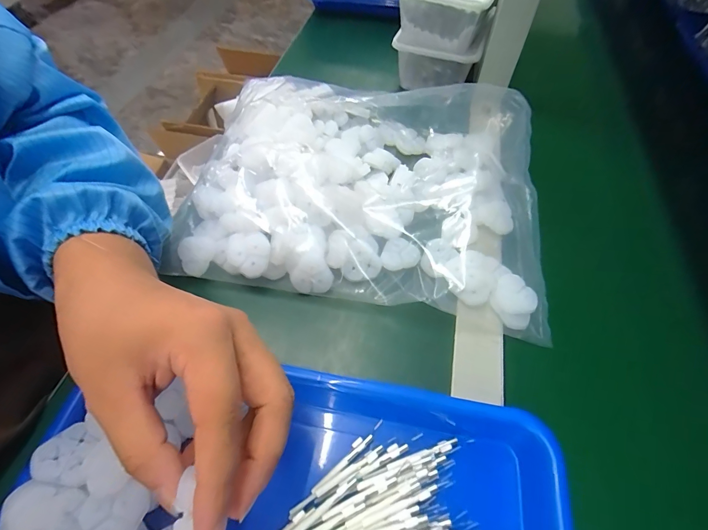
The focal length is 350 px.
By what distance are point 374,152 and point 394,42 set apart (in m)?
0.18

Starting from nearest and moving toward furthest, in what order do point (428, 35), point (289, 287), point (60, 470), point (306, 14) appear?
point (60, 470) < point (289, 287) < point (428, 35) < point (306, 14)

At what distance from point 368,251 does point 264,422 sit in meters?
0.19

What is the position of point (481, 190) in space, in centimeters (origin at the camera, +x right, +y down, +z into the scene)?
(13.7, -8.1, 38.0)

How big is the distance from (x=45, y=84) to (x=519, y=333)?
0.42m

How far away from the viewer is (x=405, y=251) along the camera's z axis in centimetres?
33.3

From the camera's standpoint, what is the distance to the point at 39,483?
0.21m

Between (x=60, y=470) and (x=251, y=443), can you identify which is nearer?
(x=251, y=443)

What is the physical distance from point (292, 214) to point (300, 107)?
0.525 ft

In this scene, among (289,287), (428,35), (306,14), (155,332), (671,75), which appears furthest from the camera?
(306,14)

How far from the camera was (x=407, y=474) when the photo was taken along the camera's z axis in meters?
0.23

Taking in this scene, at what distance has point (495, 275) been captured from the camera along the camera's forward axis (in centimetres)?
32.0

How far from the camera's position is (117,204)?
0.23 metres

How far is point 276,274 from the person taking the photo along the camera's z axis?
1.067ft

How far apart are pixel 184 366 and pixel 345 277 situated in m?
0.18

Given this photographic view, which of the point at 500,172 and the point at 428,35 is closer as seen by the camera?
the point at 500,172

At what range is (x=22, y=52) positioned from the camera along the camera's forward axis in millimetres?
244

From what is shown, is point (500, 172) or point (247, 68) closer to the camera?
point (500, 172)

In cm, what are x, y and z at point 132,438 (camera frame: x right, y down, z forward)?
(-10.1, 7.9, 16.0)

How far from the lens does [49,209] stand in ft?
0.69

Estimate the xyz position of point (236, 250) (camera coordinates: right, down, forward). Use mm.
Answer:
(-104, -13, 312)

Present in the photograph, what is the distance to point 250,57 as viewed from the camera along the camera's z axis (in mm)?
1008

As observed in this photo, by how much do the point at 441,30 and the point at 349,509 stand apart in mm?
490
